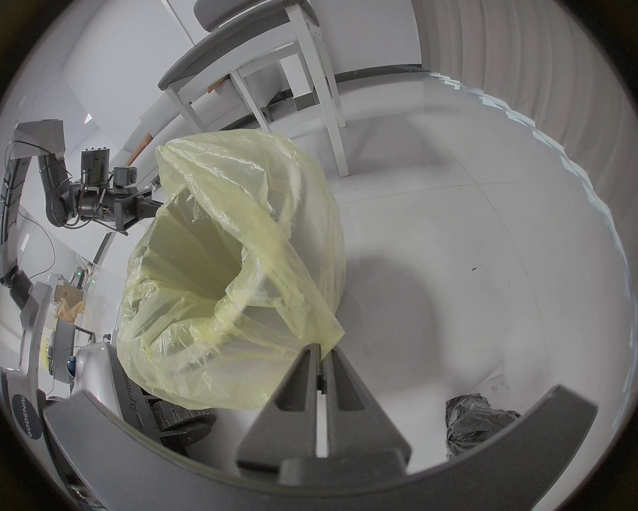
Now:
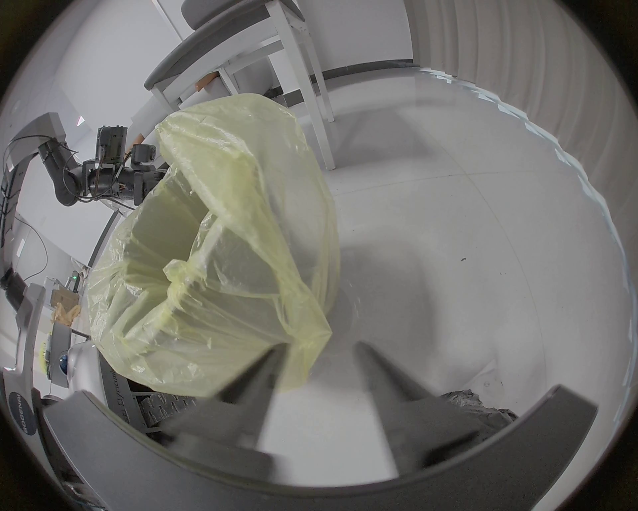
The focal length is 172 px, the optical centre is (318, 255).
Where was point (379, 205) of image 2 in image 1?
[392, 214]
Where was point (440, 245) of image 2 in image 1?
[451, 254]
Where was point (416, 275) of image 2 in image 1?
[428, 284]
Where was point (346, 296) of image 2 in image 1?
[361, 303]
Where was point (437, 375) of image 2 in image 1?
[448, 379]
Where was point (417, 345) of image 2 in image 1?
[429, 351]
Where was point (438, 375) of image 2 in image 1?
[449, 380]
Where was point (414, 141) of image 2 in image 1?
[425, 149]
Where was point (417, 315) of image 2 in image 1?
[429, 322]
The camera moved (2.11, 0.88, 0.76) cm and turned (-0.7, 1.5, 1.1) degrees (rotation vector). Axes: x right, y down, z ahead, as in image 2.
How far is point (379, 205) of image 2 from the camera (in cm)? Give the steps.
In image 1: (392, 214)
Lens distortion: small
Without the rotation = (392, 214) rotated by (0.7, -1.5, -1.1) degrees = (386, 211)
Parallax in x = 386 - 379 = 7 px, too small to triangulate
Depth by eye ≈ 34.4 cm
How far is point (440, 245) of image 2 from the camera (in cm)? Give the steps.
In image 1: (451, 254)
Lens distortion: too large to triangulate
Depth by eye ≈ 26.8 cm
